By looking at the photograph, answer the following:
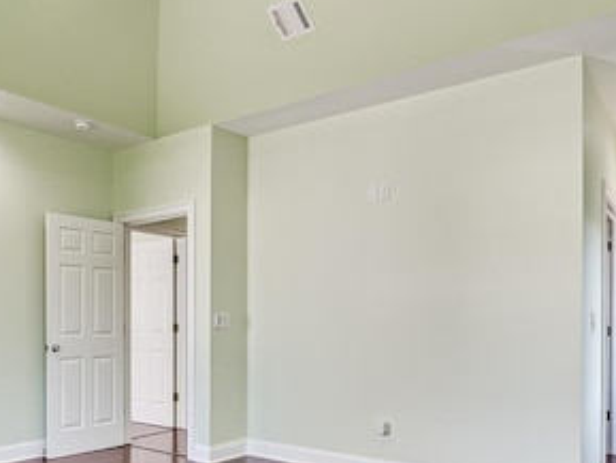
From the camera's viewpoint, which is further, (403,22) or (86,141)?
(86,141)

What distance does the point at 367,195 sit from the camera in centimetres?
490

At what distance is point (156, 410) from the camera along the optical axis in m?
6.78

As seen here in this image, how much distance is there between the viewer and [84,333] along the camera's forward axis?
16.7 feet

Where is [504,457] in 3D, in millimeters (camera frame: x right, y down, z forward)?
(1220, 1456, 4186)

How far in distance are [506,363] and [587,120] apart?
61.6 inches

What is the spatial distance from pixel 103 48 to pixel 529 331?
3.59 m

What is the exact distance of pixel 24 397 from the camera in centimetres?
464

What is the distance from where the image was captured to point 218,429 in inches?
192

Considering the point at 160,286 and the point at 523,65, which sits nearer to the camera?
the point at 523,65

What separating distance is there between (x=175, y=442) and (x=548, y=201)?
3.62 m

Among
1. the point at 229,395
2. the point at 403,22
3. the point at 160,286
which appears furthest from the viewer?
the point at 160,286

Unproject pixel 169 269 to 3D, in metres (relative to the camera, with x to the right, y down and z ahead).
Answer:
(-1.55, 0.42, 6.86)

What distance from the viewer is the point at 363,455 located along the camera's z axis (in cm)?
464

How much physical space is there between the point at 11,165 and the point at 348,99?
2636 mm

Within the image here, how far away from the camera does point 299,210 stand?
520 cm

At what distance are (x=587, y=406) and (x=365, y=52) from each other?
262 centimetres

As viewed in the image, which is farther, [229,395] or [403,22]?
[229,395]

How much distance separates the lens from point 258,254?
17.6 feet

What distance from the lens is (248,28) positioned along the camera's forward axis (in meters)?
4.77

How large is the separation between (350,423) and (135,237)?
3.66 metres

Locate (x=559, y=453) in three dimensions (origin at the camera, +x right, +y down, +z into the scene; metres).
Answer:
(1.47, 1.35, 4.01)

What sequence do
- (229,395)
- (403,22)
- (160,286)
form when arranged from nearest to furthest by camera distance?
(403,22), (229,395), (160,286)
